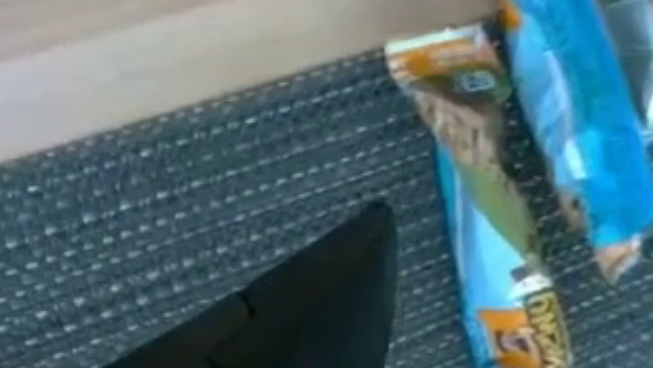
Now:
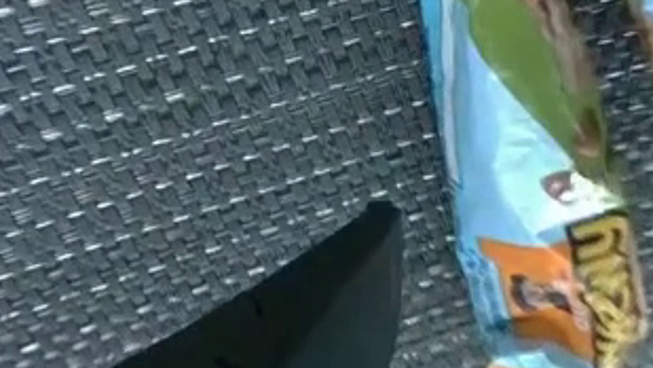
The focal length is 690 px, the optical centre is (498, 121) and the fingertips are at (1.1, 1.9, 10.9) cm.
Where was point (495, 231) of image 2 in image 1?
[485, 303]
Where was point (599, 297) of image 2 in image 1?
[542, 336]
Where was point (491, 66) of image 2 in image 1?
[483, 215]
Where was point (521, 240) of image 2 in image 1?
[500, 307]
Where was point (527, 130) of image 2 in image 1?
[501, 246]
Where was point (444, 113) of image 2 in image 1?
[457, 242]
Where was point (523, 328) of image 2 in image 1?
[502, 365]
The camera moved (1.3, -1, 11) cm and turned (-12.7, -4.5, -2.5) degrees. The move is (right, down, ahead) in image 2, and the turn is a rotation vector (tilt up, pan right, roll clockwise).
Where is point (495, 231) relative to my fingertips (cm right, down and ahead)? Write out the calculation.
In image 1: (485, 303)
Lens distortion: small
Corrected for the turn = (485, 303) rotated by (12.7, 4.5, 2.5) degrees = (535, 147)
Disparity in y = 147 − 231 = -84 px
Pixels from centre = 147 − 121 = 26 px
Depth = (focal length × move down − pixels from centre × move ahead) ÷ disparity = (690 × (-1) − 26 × 11) ÷ (-84) = (-690 − 286) ÷ (-84) = -976 ÷ (-84) = 11.6 cm
Right of the camera = (x − centre x) × depth ÷ focal length = (495 − 498) × 11.6 ÷ 690 = -0.1 cm
Down from the camera = (y − centre y) × depth ÷ focal length = (231 − 121) × 11.6 ÷ 690 = 1.8 cm
Offset = (right, down, depth) − fingertips = (-0.1, 1.8, 11.6) − (1.1, 1.9, 10.9) = (-1.2, -0.1, 0.7) cm
Between the fingers? maybe
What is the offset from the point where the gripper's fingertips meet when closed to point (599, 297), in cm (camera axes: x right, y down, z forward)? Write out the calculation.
In image 1: (542, 336)
Lens distortion: small
Corrected for the turn = (542, 336) rotated by (12.7, 4.5, 2.5) degrees = (588, 180)
Disparity in y = 180 − 297 = -117 px
Pixels from centre = 180 − 121 = 59 px
Depth = (focal length × move down − pixels from centre × move ahead) ÷ disparity = (690 × (-1) − 59 × 11) ÷ (-117) = (-690 − 649) ÷ (-117) = -1339 ÷ (-117) = 11.4 cm
Right of the camera = (x − centre x) × depth ÷ focal length = (599 − 498) × 11.4 ÷ 690 = 1.7 cm
Down from the camera = (y − centre y) × depth ÷ focal length = (297 − 121) × 11.4 ÷ 690 = 2.9 cm
Offset = (right, down, depth) − fingertips = (1.7, 2.9, 11.4) − (1.1, 1.9, 10.9) = (0.6, 1.0, 0.5) cm
Between the fingers? maybe
